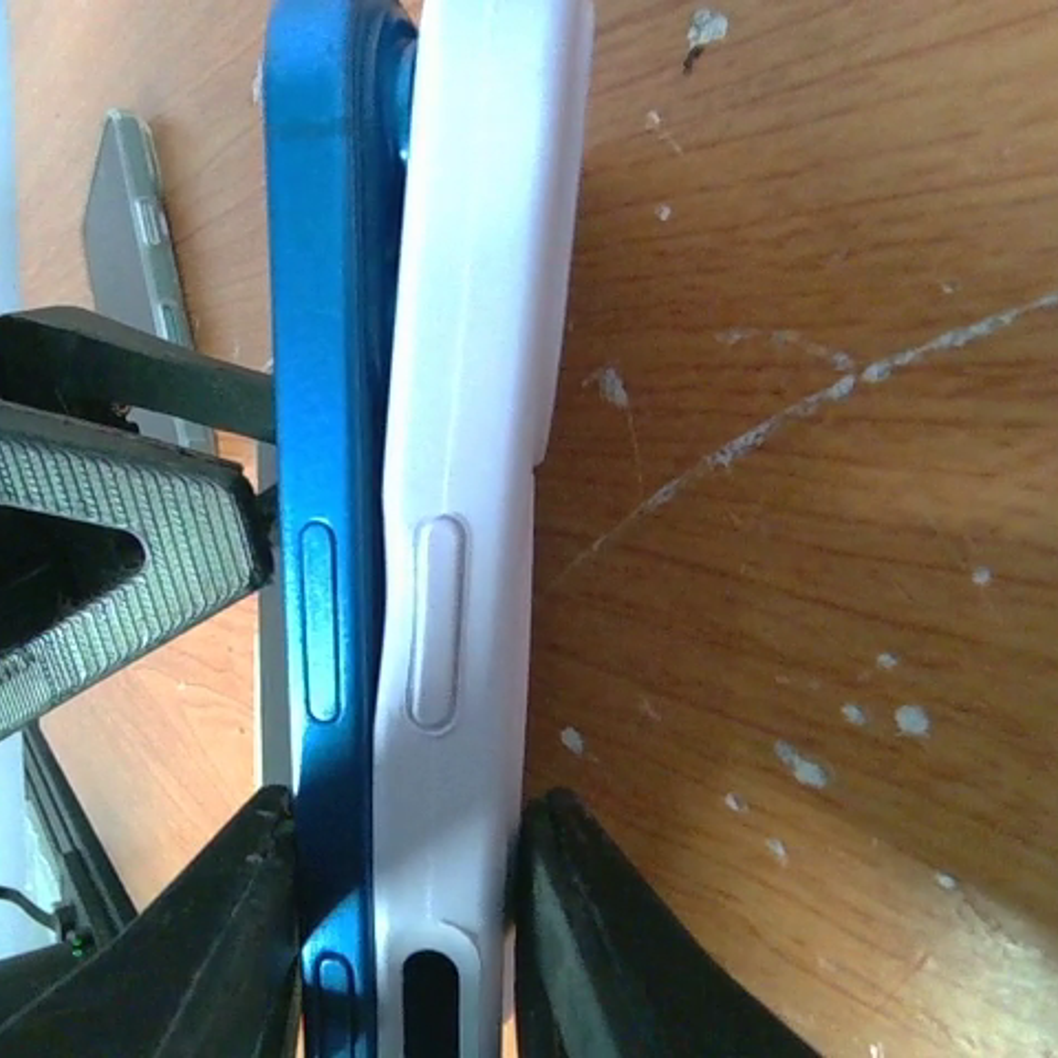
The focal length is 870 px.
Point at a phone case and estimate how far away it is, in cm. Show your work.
Position in the image: (503, 67)
Opposite edges: (385, 519), (532, 532)
Size in the image = √((532 - 385)² + (532 - 519)²) = 148 px
True size ≈ 1.2 cm
Distance = focal length × true size / size in the image = 870 × 1.2 / 148 = 7.1 cm
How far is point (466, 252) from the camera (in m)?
0.067
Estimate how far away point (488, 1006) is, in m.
0.076
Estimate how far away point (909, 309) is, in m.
0.088
